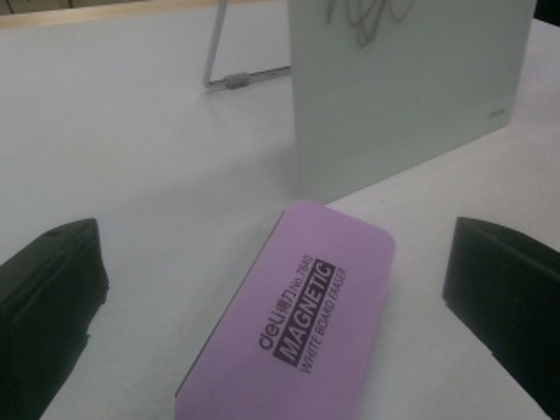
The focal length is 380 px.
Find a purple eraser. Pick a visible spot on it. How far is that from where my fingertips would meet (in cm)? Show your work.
Where the fingertips would meet: at (268, 235), depth ≈ 11.4 cm
Purple eraser: at (279, 368), depth ≈ 12.5 cm
Forward = object depth - fingertip depth = 12.5 - 11.4 = 1.1 cm
Right of the fingertips ≈ 0.4 cm
Down from the fingertips ≈ 4.4 cm
Total distance = √(forward² + right² + down²) = √(1.1² + 0.4² + 4.4²) = 4.6 cm
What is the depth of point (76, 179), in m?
0.214
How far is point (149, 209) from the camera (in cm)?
20.3
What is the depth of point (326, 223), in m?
0.172
